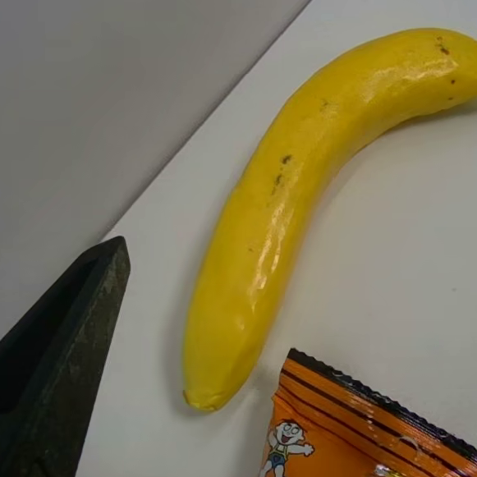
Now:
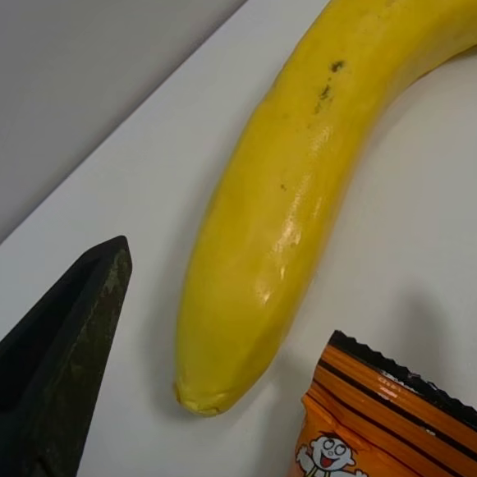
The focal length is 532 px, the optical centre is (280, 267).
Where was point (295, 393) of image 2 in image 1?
[268, 393]
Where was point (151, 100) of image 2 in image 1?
[158, 180]
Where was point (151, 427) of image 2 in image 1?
[169, 426]
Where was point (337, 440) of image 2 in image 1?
[294, 424]
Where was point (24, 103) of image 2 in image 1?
[67, 198]
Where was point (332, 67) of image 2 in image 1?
[283, 160]
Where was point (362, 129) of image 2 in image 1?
[308, 201]
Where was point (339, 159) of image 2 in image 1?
[291, 225]
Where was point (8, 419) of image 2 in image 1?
on the gripper
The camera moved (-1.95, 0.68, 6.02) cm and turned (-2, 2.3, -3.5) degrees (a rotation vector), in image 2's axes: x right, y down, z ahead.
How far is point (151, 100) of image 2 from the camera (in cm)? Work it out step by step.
In image 1: (158, 180)
Lens distortion: small
Without the rotation = (158, 180) rotated by (2, -2.3, 3.5) degrees = (141, 152)
Parallax in y = 152 - 100 = 52 px
Pixels from centre = 152 - 267 = -115 px
Depth = (focal length · move down - pixels from centre · move ahead) / parallax = (532 · 0.68 - (-115) · 6.02) / 52 = (361.76 - (-692.3)) / 52 = 1054.06 / 52 = 20.3 cm
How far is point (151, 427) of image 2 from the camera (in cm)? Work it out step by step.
In image 1: (169, 426)
Lens distortion: small
Without the rotation = (169, 426) rotated by (2, -2.3, 3.5) degrees = (139, 400)
Parallax in y = 400 - 427 = -27 px
Pixels from centre = 400 - 267 = 133 px
Depth = (focal length · move down - pixels from centre · move ahead) / parallax = (532 · 0.68 - 133 · 6.02) / (-27) = (361.76 - 800.66) / (-27) = -438.9 / (-27) = 16.3 cm
